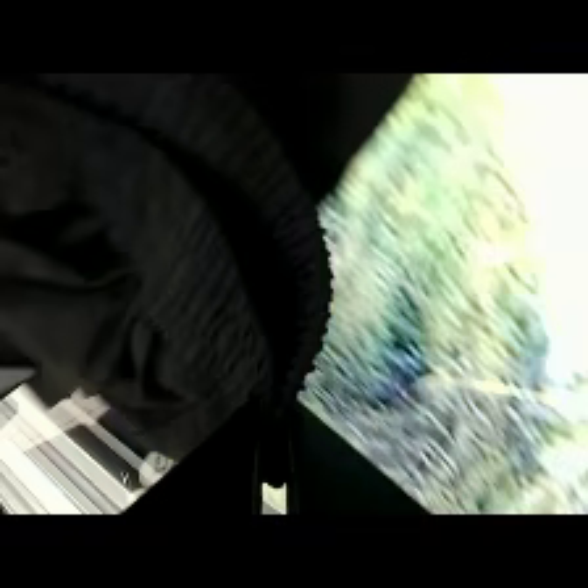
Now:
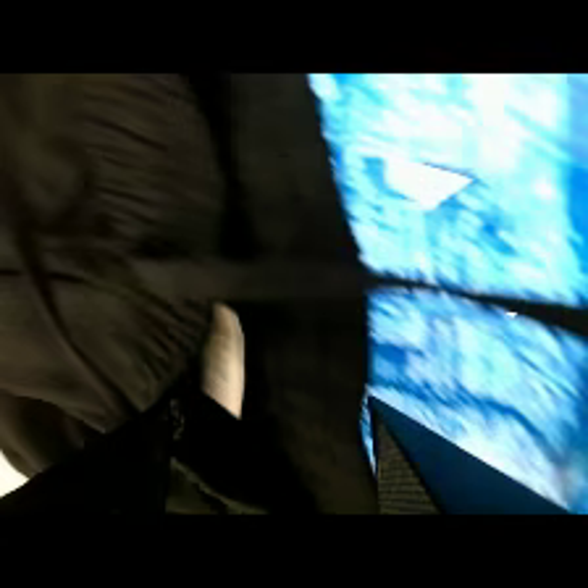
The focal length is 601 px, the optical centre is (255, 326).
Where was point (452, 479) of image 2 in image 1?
on the gripper
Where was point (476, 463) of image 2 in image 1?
on the gripper
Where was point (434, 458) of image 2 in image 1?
on the gripper
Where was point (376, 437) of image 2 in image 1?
on the gripper
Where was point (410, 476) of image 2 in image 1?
on the gripper
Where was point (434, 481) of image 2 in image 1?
on the gripper
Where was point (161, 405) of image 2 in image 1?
on the gripper
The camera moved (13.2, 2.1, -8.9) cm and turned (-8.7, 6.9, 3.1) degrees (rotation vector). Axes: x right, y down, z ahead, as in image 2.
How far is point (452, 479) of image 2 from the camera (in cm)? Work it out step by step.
Match in image 1: it moves with the camera, so can't triangulate
Depth by eye ≈ 11.7 cm
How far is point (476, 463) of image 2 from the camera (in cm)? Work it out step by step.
Match in image 1: it moves with the camera, so can't triangulate
Depth by eye ≈ 12.5 cm
